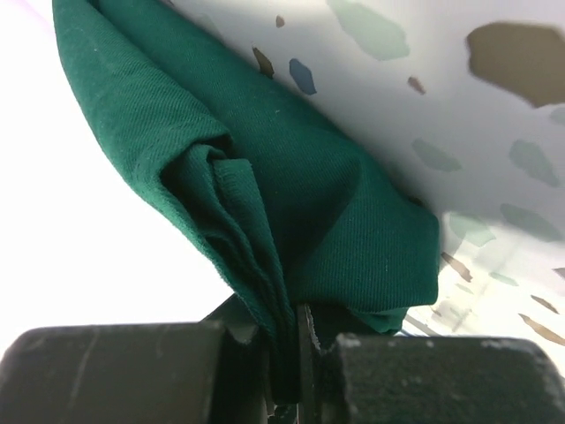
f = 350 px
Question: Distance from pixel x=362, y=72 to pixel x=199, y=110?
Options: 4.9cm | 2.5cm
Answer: 4.9cm

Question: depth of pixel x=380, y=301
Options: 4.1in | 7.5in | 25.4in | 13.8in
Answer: 4.1in

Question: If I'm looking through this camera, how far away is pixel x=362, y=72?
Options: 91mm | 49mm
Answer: 91mm

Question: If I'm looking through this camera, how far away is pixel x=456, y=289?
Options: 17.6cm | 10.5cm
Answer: 17.6cm

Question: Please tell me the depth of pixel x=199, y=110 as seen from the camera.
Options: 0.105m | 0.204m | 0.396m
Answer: 0.105m

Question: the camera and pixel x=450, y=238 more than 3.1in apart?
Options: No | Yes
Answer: Yes

